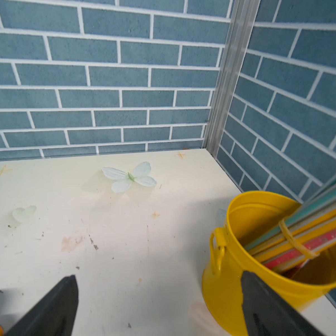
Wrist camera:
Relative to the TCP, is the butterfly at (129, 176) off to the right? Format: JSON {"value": false}
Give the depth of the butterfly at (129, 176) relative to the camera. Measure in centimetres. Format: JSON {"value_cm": 39.7}
